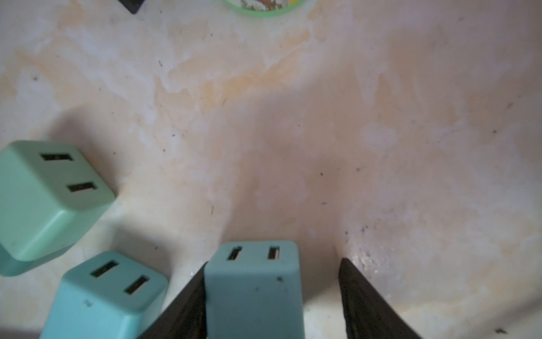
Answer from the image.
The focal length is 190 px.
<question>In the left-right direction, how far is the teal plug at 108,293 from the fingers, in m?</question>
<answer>0.074 metres left</answer>
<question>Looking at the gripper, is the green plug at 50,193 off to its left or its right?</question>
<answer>left</answer>
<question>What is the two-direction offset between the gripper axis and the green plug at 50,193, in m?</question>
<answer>0.095 metres left / 0.041 metres up</answer>
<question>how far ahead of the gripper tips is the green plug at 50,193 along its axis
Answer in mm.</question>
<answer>7 millimetres</answer>
